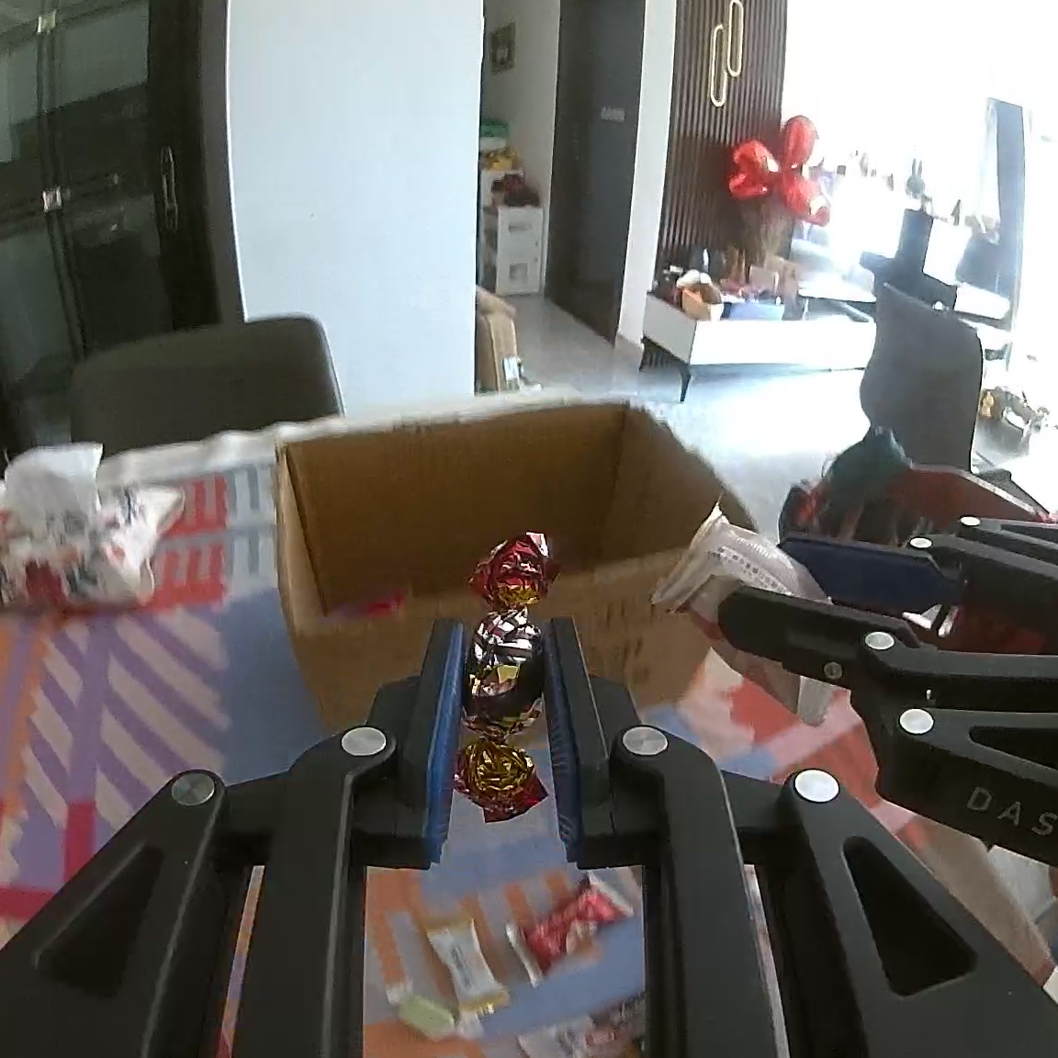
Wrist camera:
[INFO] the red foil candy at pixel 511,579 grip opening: 0.8 in
